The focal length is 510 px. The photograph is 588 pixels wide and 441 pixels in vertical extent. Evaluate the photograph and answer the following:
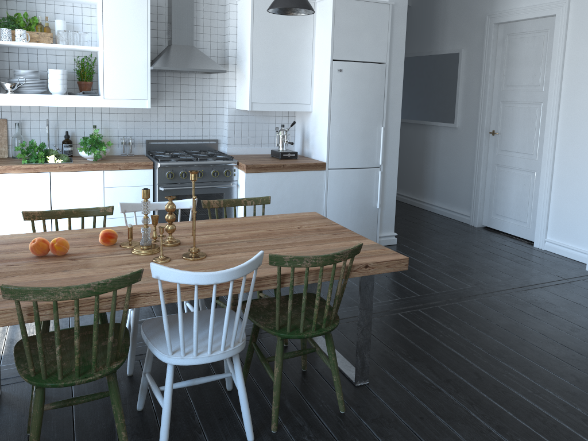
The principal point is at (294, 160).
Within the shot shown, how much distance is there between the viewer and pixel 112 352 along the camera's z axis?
2.02 m

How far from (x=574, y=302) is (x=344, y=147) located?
2.21 meters

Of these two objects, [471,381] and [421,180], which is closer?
[471,381]

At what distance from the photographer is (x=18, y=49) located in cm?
425

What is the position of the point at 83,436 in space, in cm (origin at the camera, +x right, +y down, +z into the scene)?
(-91, 119, 218)

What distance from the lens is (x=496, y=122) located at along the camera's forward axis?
5777mm

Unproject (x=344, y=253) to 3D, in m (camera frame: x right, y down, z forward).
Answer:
(0.22, 0.41, 2.22)

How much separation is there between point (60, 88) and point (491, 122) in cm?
453

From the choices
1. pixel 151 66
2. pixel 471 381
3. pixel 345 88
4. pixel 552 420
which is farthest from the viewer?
pixel 345 88

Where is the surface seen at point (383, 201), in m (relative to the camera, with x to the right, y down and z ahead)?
(0.89, 0.42, 5.06)

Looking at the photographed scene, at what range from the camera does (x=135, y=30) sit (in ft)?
14.0

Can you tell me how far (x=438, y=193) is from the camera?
6614 mm

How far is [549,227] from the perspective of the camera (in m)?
5.11

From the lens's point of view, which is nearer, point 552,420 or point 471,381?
point 552,420

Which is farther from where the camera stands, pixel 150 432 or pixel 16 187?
pixel 16 187

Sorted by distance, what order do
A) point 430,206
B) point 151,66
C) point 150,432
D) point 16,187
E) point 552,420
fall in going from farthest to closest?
point 430,206 > point 151,66 > point 16,187 > point 552,420 > point 150,432

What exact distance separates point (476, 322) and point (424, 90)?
3979 mm

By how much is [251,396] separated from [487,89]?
4522mm

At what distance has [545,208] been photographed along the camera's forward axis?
512 centimetres

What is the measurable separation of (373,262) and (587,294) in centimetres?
258

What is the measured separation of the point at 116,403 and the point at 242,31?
350 centimetres

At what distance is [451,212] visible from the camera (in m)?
6.39

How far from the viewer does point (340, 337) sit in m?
3.15
